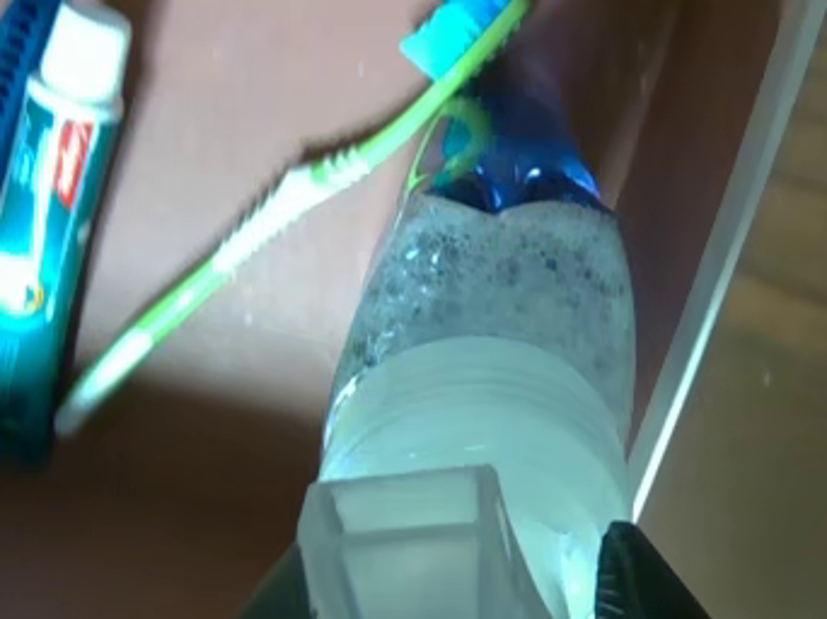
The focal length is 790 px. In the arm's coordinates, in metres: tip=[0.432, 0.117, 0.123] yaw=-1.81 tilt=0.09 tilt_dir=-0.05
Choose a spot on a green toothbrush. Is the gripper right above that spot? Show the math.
Green toothbrush: at (460, 37)
Spot straight below the gripper: (487, 265)
Gap right in the picture: about -0.007 m
Gap up in the picture: about 0.060 m
Picture right, in the arm's axes = (cos(yaw), sin(yaw)) = (cos(-1.81), sin(-1.81)) = (-0.237, -0.972)
Picture up, in the arm's axes = (-sin(yaw), cos(yaw)) = (0.972, -0.237)
Move = gap right * picture right + gap up * picture up = -0.007 * (-0.237, -0.972) + 0.060 * (0.972, -0.237) = (0.060, -0.007) m
Goal = tip + move = (0.432, 0.117) + (0.060, -0.007) = (0.492, 0.110) m
Length of the move = sqrt(0.060^2 + (-0.007)^2) = 0.060 m
Lined up (within 0.02 m)? 0.060 >= 0.02, so no
